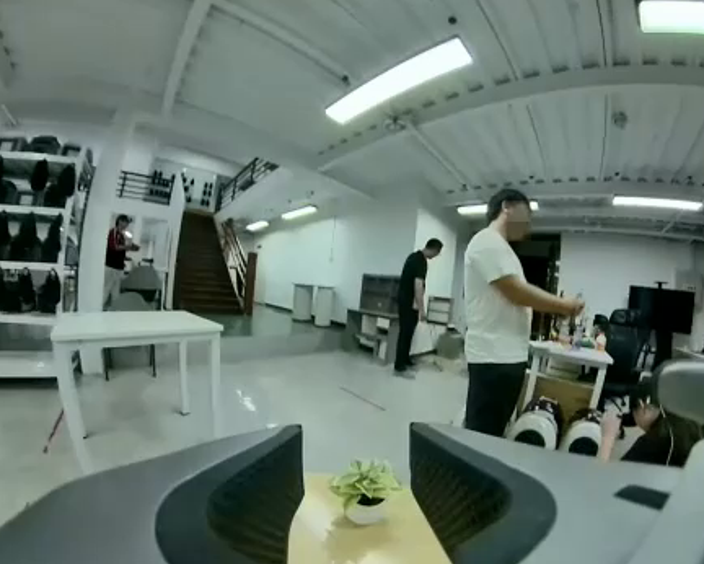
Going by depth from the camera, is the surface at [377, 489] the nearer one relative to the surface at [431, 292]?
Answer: Yes.
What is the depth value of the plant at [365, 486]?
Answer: 0.25 meters.
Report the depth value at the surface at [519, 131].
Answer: 2.20 meters.
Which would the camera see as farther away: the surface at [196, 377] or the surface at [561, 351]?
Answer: The surface at [196, 377].
